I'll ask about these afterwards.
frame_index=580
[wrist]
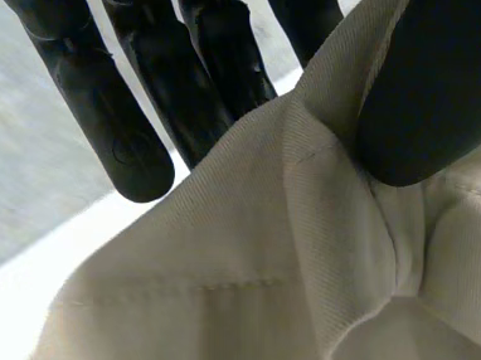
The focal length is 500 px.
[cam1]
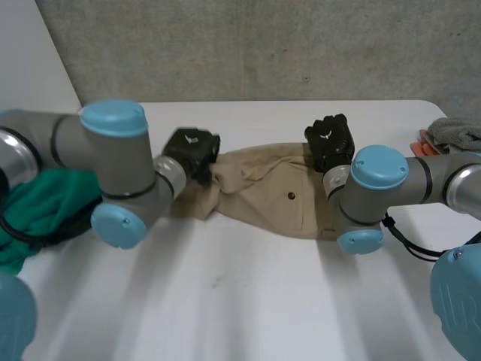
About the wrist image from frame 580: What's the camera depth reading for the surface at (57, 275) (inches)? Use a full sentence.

The camera sees the surface at (57, 275) at a depth of 19.4 inches.

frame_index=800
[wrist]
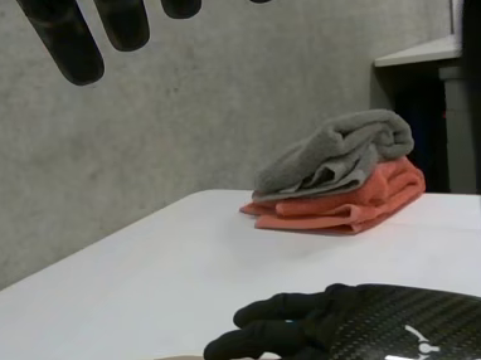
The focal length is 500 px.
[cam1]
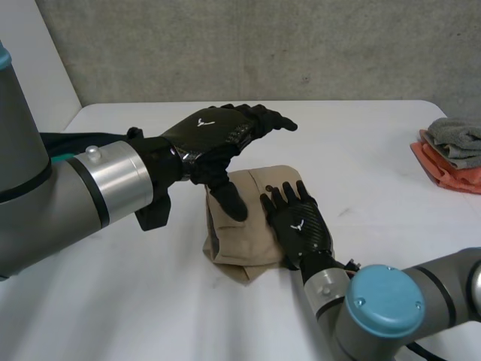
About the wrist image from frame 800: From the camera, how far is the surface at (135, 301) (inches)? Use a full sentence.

In camera coordinates, the surface at (135, 301) has a depth of 23.2 inches.

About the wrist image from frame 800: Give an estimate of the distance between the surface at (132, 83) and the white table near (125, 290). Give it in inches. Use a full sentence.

The segment joining the surface at (132, 83) and the white table near (125, 290) has a length of 16.4 inches.

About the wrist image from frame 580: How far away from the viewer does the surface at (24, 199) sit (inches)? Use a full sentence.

Looking through the camera, the surface at (24, 199) is about 21.6 inches away.

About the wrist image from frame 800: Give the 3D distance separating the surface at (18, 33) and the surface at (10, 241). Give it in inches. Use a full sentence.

The real-world distance between the surface at (18, 33) and the surface at (10, 241) is approximately 11.8 inches.

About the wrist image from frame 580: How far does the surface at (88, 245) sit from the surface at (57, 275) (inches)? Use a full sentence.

The straight-line distance between the surface at (57, 275) and the surface at (88, 245) is 1.7 inches.

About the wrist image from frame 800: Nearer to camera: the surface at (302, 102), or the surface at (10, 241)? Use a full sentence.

Between the surface at (10, 241) and the surface at (302, 102), the nearer to the camera turns out to be the surface at (10, 241).

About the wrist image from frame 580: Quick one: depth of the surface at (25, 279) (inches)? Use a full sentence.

The range from the camera to the surface at (25, 279) is 19.9 inches.

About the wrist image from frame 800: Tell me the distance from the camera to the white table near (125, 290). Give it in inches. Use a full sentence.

Measured from the camera, the white table near (125, 290) is 24.6 inches away.

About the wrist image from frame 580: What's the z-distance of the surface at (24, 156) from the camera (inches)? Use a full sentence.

Relative to the camera, the surface at (24, 156) sits at a depth of 21.4 inches.

